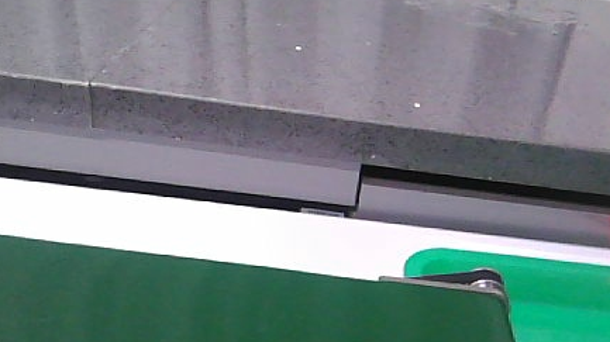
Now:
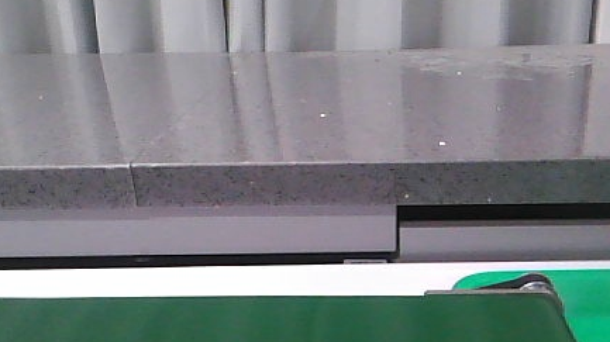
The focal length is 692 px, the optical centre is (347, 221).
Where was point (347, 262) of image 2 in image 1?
[304, 211]
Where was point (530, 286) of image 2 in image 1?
[481, 283]
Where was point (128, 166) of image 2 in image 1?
[87, 85]
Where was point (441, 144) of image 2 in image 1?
[416, 105]
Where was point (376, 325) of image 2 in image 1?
[329, 311]
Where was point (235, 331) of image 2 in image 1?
[187, 300]
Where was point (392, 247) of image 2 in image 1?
[351, 201]
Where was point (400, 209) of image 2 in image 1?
[365, 167]
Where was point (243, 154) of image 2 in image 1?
[210, 86]
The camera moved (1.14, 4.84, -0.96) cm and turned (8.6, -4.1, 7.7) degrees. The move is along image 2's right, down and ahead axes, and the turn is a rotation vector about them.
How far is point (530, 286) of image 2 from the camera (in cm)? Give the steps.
Same point in image 1: (481, 283)
Lens distortion: small
Without the rotation = (481, 283) rotated by (-8.6, 4.1, -7.7) degrees = (552, 369)
Shift in y = 369 - 286 = 83 px
Pixels from centre = 369 - 221 = 148 px
Depth = (focal length * move down - pixels from centre * move ahead) / shift = (692 * 4.84 - 148 * (-0.96)) / 83 = (3349.28 - (-142.08)) / 83 = 3491.36 / 83 = 42.1 cm
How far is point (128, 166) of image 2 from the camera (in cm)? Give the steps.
Same point in image 1: (87, 85)
Lens distortion: small
Without the rotation = (87, 85) rotated by (-8.6, 4.1, -7.7) degrees = (137, 223)
Shift in y = 223 - 166 = 57 px
Pixels from centre = 223 - 221 = 2 px
Depth = (focal length * move down - pixels from centre * move ahead) / shift = (692 * 4.84 - 2 * (-0.96)) / 57 = (3349.28 - (-1.92)) / 57 = 3351.2 / 57 = 58.8 cm
